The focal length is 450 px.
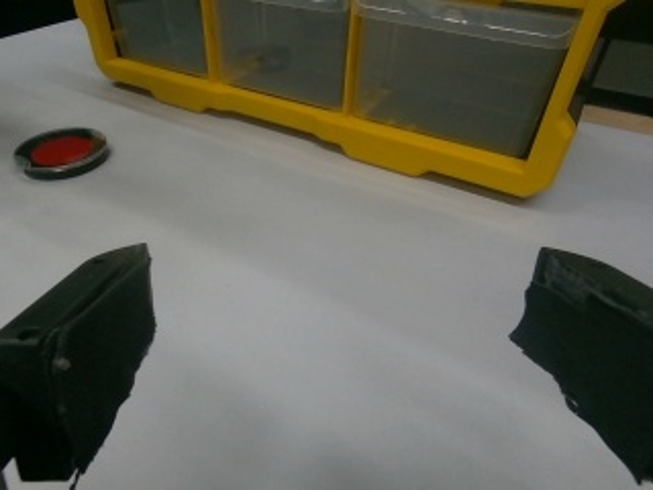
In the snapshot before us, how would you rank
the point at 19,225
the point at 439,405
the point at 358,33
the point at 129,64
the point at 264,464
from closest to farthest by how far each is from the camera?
1. the point at 264,464
2. the point at 439,405
3. the point at 19,225
4. the point at 358,33
5. the point at 129,64

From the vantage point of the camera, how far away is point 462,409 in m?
0.175

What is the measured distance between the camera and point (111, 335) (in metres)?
0.075

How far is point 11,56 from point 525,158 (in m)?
0.535

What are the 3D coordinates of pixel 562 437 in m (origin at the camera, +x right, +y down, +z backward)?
(0.086, 0.071, -0.168)

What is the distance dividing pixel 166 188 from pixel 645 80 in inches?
46.91

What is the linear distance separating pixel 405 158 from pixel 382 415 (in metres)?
0.176

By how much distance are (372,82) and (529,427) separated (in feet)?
0.709

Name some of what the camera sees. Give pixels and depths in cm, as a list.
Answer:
- red disc (64,154): 29.3 cm
- yellow organizer (392,143): 29.2 cm

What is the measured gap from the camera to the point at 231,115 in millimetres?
365

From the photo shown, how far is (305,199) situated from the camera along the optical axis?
27.7cm

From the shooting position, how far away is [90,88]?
401 millimetres

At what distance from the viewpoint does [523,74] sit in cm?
24.6

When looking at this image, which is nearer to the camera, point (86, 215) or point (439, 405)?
point (439, 405)

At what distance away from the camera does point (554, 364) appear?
8.6 cm

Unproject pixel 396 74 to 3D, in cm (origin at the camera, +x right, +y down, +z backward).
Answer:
(4.3, -10.7, -28.1)

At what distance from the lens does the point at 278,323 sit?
0.660ft

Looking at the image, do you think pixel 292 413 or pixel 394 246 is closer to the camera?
pixel 292 413
